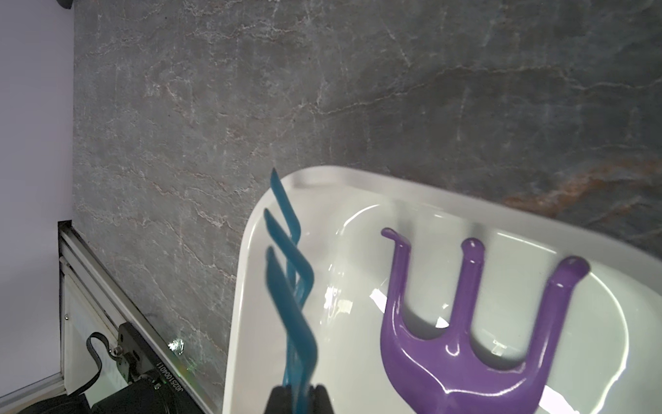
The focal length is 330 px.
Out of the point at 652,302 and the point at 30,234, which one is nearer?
the point at 652,302

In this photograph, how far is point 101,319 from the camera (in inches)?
15.97

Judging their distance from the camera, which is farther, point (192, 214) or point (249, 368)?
point (192, 214)

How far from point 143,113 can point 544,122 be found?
0.314 meters

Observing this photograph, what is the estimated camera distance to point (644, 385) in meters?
0.135

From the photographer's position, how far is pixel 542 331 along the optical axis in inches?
5.61

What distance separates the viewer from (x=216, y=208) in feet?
0.843

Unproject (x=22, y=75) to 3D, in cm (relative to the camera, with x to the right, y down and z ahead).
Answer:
(-36.8, -14.6, 35.6)

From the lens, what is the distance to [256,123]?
22.5cm

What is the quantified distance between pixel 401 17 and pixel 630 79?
0.092 m

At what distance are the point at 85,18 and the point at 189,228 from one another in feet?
0.889

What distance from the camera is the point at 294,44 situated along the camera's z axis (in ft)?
0.664

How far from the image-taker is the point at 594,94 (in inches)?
5.34

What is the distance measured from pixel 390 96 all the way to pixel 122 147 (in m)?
0.299

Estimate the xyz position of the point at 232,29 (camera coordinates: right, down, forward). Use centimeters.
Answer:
(-7.0, -11.5, 22.8)

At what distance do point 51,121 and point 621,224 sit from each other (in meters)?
0.549

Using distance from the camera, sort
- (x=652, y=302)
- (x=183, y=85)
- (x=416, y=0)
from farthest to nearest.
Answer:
1. (x=183, y=85)
2. (x=416, y=0)
3. (x=652, y=302)

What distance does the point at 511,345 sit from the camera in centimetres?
15.1

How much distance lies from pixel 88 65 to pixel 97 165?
107mm

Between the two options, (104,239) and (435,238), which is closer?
(435,238)

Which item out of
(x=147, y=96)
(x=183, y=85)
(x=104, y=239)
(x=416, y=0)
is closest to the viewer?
(x=416, y=0)

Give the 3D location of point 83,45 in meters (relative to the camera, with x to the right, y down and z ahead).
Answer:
(-0.288, -0.175, 0.356)

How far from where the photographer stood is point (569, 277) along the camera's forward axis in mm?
139
